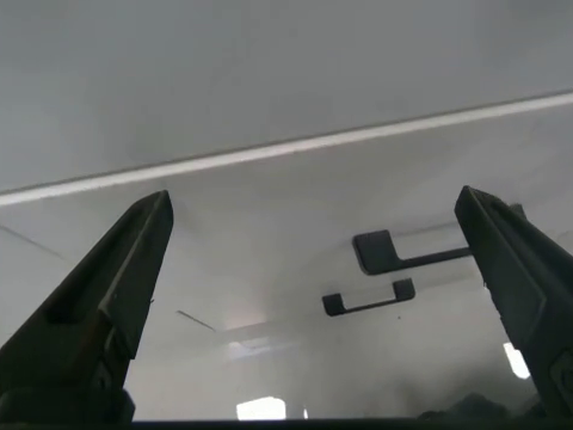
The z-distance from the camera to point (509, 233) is 103 mm.
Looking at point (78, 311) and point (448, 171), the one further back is point (448, 171).
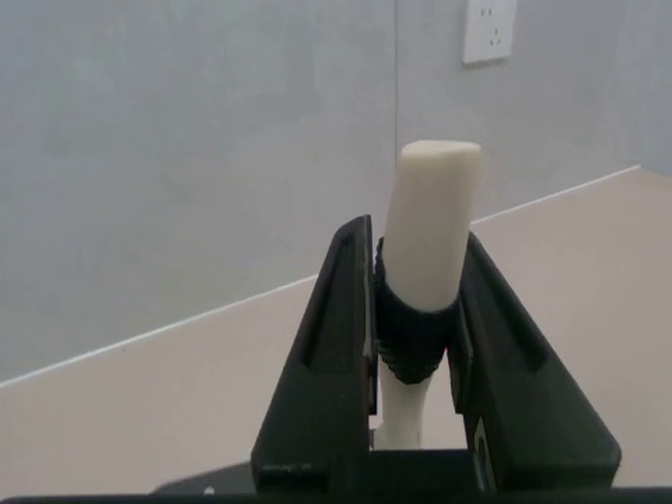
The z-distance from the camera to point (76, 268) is 496 mm.
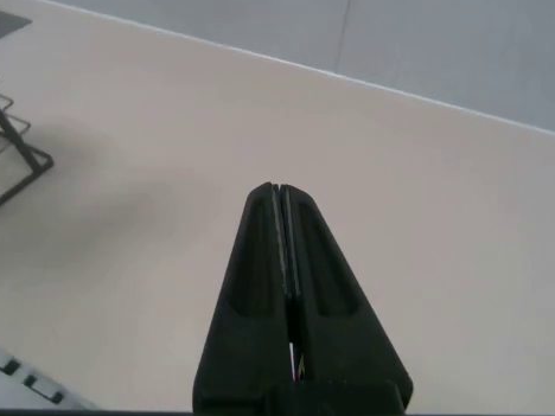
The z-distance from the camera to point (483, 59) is 555 mm.
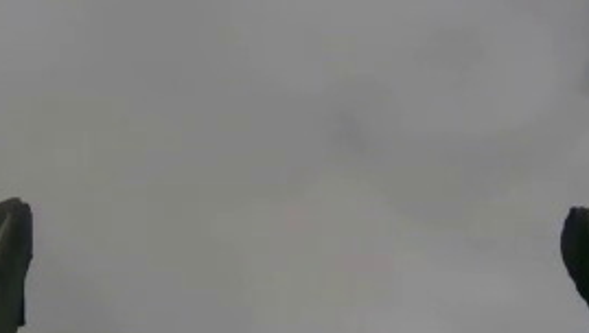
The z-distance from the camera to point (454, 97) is 272 mm.
